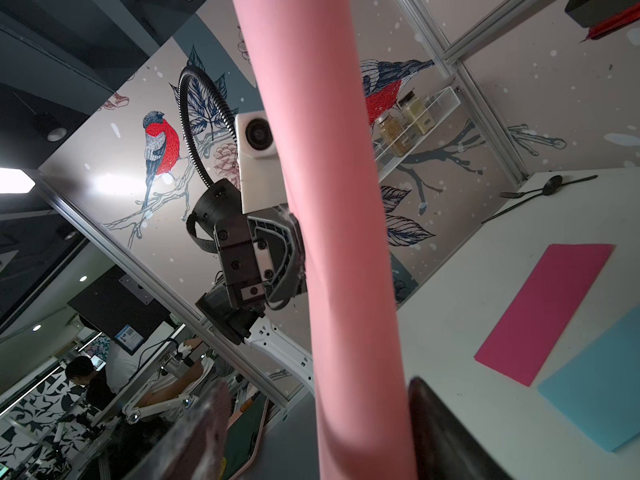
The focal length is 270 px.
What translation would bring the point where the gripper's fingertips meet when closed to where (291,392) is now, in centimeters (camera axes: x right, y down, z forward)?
(-9.8, 41.4, 79.1)

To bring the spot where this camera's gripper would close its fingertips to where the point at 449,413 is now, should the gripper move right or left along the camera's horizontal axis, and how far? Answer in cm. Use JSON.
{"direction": "right", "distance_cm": 3.0}

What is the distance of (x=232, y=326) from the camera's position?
20.61 inches

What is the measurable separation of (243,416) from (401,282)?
2.400 feet

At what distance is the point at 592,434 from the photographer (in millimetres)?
356

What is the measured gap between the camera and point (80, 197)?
710 mm

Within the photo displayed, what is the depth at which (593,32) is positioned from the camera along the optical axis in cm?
38.3

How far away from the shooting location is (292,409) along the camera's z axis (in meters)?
0.832

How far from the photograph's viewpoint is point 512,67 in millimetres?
682

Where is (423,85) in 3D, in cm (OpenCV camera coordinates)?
(30.7, -42.8, 80.3)

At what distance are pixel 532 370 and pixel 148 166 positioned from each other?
0.951 metres

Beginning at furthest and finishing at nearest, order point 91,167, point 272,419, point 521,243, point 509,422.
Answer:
point 272,419 > point 91,167 > point 521,243 > point 509,422

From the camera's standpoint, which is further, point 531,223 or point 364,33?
point 364,33

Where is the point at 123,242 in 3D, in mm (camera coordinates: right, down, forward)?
(-554, 5, 747)

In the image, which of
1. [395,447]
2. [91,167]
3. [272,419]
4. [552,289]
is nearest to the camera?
[395,447]

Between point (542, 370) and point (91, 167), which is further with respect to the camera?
point (91, 167)

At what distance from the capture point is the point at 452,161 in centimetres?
85.9

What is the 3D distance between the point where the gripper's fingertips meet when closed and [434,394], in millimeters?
36

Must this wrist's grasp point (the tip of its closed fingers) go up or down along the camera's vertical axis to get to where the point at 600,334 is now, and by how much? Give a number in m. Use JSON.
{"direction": "down", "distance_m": 0.086}

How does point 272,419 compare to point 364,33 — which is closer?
point 364,33

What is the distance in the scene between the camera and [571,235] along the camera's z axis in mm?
580

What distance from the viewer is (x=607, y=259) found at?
49.4 centimetres

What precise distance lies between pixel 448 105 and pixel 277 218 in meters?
0.727

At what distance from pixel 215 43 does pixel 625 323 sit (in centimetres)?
99.7

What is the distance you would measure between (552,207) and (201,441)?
2.817 feet

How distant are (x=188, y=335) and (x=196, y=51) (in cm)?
81.7

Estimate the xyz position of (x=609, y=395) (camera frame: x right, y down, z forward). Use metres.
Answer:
(0.387, 0.194, 0.370)
